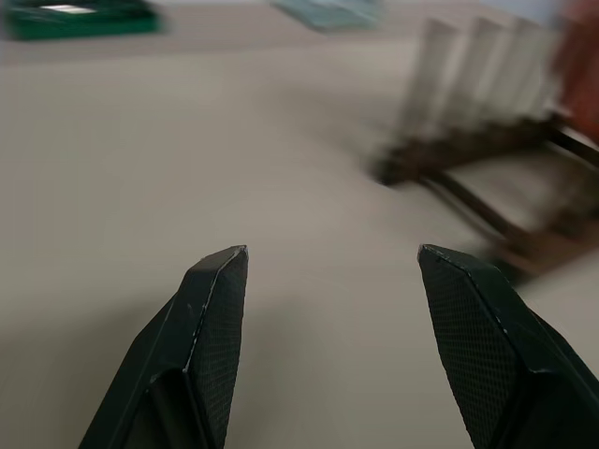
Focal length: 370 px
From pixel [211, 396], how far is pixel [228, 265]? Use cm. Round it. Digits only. 3
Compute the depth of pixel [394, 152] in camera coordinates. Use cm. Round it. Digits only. 24
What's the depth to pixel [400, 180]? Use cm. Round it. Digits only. 25
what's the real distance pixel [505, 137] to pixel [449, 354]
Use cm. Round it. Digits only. 26
